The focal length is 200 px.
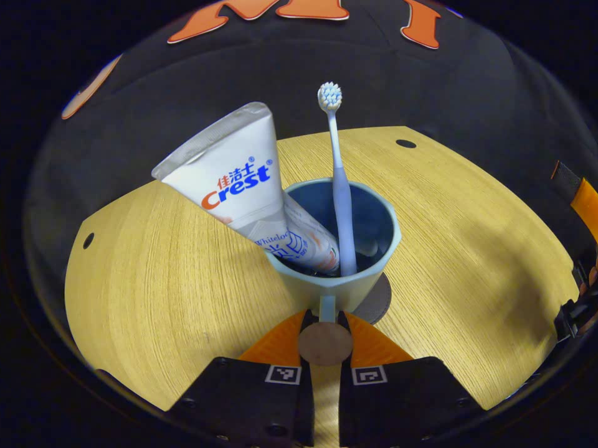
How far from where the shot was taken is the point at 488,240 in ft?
0.76

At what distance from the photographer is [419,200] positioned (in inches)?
12.54

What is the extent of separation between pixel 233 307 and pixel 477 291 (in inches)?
13.22

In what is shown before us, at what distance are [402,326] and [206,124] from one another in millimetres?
499

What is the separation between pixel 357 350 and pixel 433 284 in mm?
198

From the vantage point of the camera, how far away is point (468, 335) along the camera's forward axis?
140mm

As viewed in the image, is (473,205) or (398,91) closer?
(473,205)

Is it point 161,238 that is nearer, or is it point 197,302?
point 197,302

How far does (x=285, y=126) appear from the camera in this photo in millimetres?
408

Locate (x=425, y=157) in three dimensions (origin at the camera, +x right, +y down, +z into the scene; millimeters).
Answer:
(337, -214, 436)

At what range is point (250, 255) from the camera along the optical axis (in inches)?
10.96

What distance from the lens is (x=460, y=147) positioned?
20.62 inches

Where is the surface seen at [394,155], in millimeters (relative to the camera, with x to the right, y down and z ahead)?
(240, -205, 442)

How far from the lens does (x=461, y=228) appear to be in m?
0.26

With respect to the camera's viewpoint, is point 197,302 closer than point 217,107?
Yes

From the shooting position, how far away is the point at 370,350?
7.3 centimetres

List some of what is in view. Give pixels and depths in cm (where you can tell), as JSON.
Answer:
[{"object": "cup", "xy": [339, 287]}, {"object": "wooden table", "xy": [171, 280], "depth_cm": 25.3}, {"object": "dark round coaster", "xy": [375, 302], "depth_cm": 19.7}]

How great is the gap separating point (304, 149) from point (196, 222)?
31.4cm
